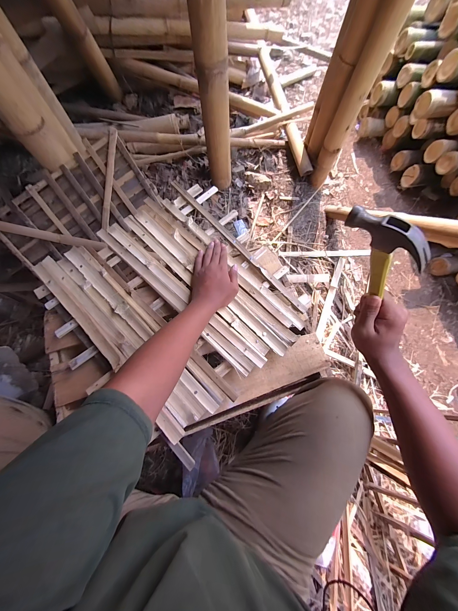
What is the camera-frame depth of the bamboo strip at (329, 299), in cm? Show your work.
Edge pixels: (342, 257), (318, 339)
Real size parallel to the image plane ≈ 36.2 cm
Size in pixels = √((342 - 318)² + (339 - 257)²) = 85 px
Focal length ≈ 220 px
Depth = focal length × real size / size in pixels = 220 × 36.2 / 85 = 93.7 cm
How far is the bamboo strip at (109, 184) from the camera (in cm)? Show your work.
Edge pixels: (113, 127), (105, 229)
Real size parallel to the image plane ≈ 33.8 cm
Size in pixels = √((113 - 105)² + (229 - 127)²) = 102 px
Depth = focal length × real size / size in pixels = 220 × 33.8 / 102 = 72.9 cm
